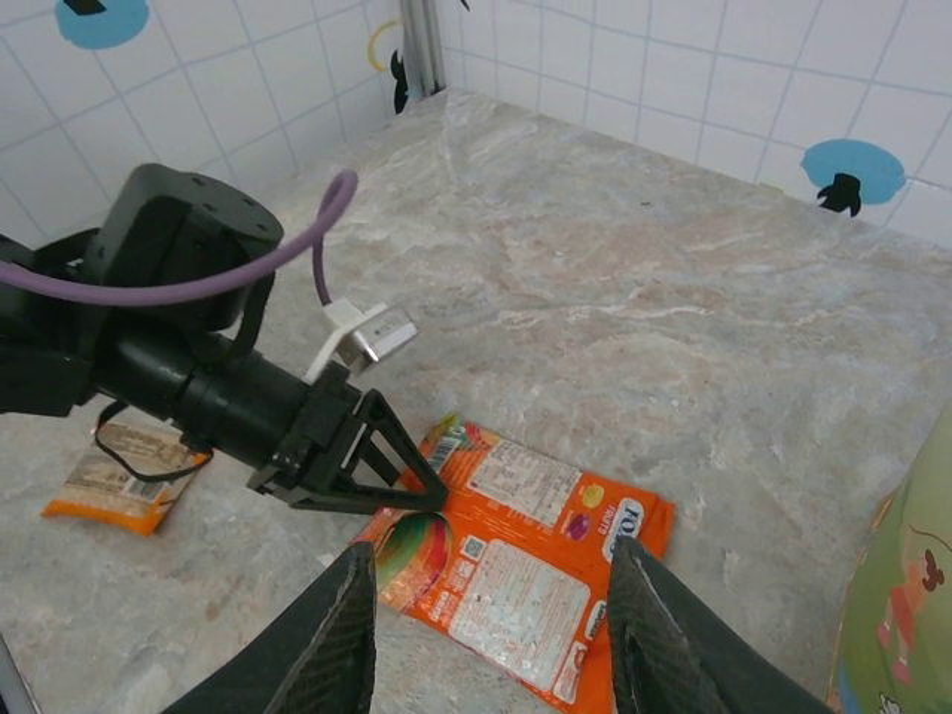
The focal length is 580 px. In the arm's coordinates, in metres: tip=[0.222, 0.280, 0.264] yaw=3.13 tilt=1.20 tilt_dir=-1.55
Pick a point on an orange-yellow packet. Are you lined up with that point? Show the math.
Orange-yellow packet: pixel (503, 571)
Where the gripper would land if lowered straight down: below the picture
Offset right in the picture ≈ -0.014 m
Offset up in the picture ≈ 0.094 m
Picture right, in the arm's axes = (cos(yaw), sin(yaw)) = (cos(3.13), sin(3.13)) = (-1.000, 0.012)
Picture up, in the arm's axes = (-sin(yaw), cos(yaw)) = (-0.012, -1.000)
Move = offset right × picture right + offset up × picture up = -0.014 × (-1.000, 0.012) + 0.094 × (-0.012, -1.000) = (0.013, -0.094) m
New position = tip + move = (0.222, 0.280) + (0.013, -0.094) = (0.235, 0.186) m
Distance to move = √(0.013² + (-0.094)²) = 0.095 m
Lined up (within 0.02 m)? 0.095 ≥ 0.02, so no
